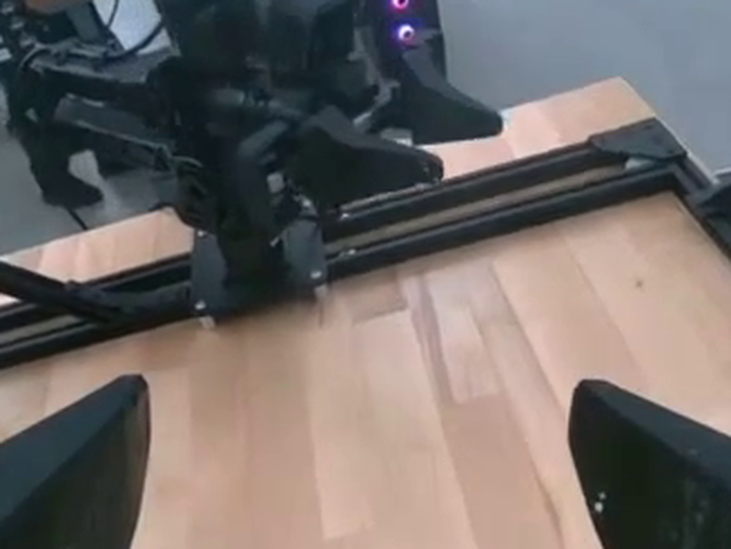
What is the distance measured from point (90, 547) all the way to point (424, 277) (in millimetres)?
562

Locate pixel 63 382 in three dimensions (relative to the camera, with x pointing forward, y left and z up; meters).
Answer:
(0.634, 0.278, -0.099)

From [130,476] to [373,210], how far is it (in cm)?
59.8

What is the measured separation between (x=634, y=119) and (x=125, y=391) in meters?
0.710

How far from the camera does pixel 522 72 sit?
2.622 meters

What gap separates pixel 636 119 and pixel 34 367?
62.3 centimetres

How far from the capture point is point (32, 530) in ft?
0.211

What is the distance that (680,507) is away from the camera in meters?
0.084

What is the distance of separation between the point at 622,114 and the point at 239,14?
1.431ft

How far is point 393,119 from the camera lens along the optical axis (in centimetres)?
47.2

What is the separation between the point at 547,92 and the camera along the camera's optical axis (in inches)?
97.58

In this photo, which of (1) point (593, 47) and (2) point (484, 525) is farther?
(1) point (593, 47)

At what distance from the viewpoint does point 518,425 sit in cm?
50.5

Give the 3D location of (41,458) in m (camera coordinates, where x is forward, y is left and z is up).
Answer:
(0.073, 0.034, -0.020)

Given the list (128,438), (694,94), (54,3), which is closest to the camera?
(128,438)

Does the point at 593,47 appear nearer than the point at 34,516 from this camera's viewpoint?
No

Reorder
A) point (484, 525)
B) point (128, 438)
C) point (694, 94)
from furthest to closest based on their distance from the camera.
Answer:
point (694, 94), point (484, 525), point (128, 438)

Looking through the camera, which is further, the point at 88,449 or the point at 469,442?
the point at 469,442

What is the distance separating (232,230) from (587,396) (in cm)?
51.5

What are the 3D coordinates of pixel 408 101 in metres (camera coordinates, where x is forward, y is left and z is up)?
(0.472, -0.026, 0.110)

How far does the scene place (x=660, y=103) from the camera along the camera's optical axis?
2.282 metres

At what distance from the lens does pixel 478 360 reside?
554 mm

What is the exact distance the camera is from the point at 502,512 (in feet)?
1.504
